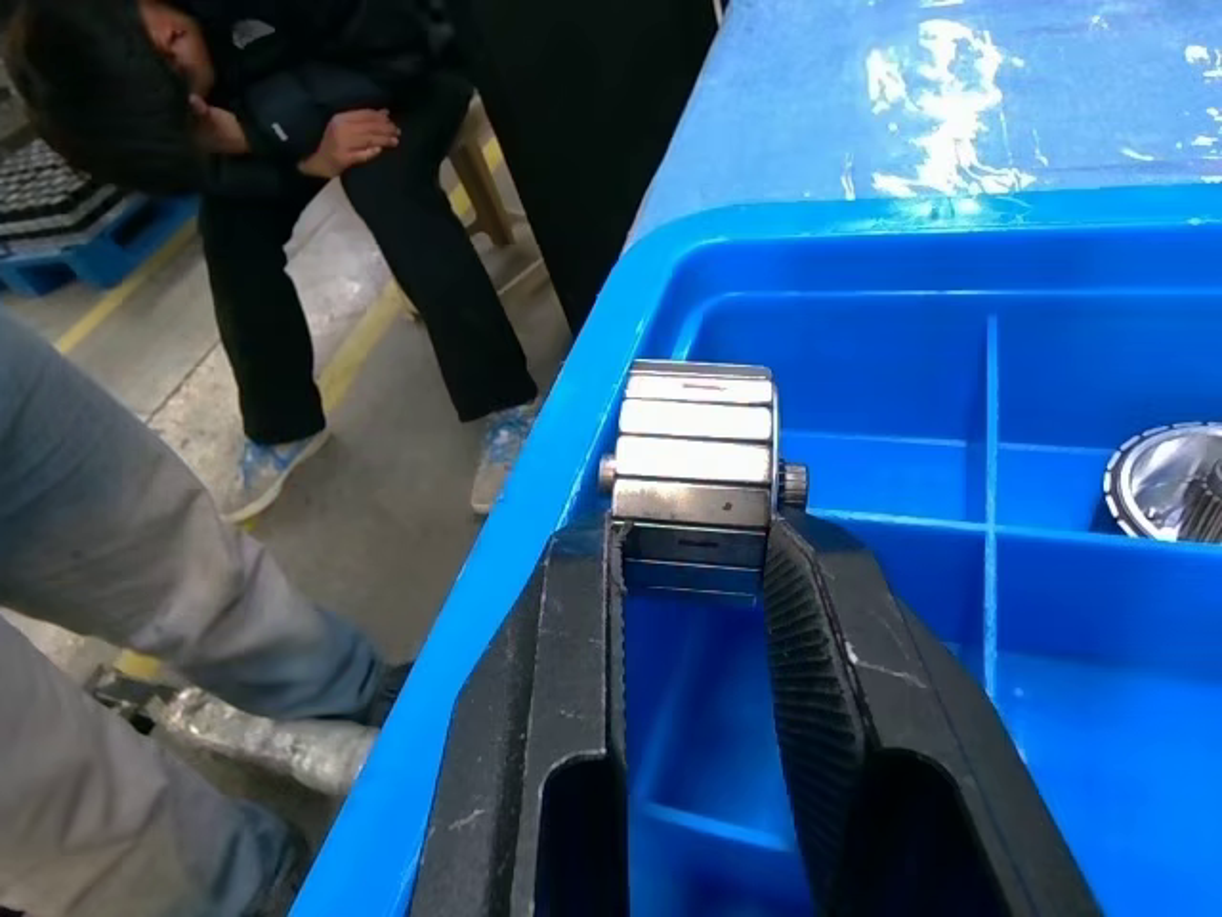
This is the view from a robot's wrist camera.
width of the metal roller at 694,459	3 centimetres
